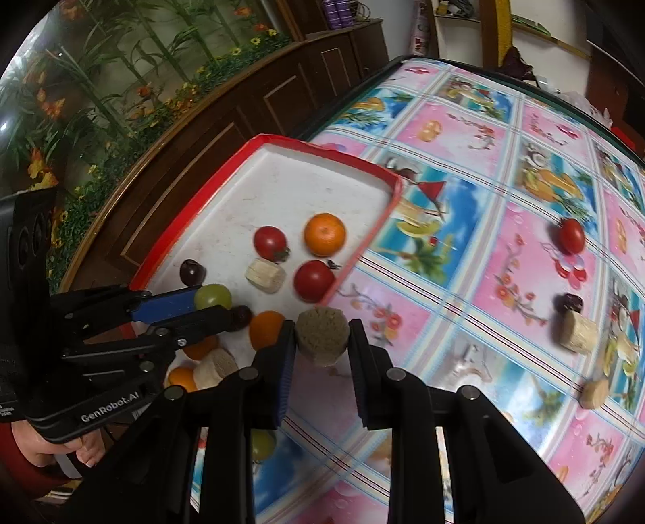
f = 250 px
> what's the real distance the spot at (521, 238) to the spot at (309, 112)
Around 1.265 meters.
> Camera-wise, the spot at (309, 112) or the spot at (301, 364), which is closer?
The spot at (301, 364).
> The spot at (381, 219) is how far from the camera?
Around 0.195 meters.
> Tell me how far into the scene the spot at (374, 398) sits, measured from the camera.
Around 0.070 meters.
